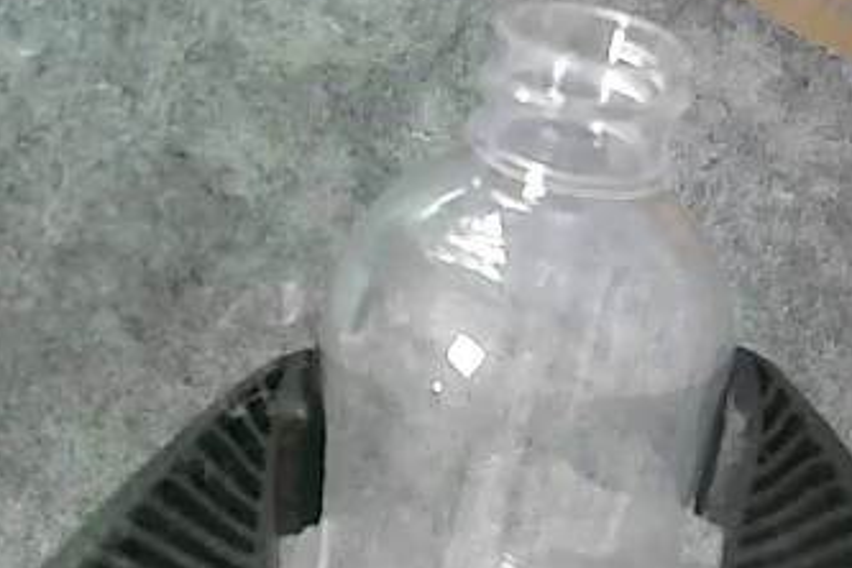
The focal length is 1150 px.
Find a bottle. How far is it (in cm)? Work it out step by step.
Location: (525, 331)
Edge pixels: (327, 402), (709, 433)
Apparent size = sqrt((709 - 327)^2 + (433 - 402)^2) = 383 px
True size: about 4.4 cm
Distance = focal length * true size / apparent size = 1150 * 4.4 / 383 = 13.2 cm
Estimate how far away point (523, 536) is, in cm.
13.3
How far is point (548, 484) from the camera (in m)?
0.130
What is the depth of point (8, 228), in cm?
22.5
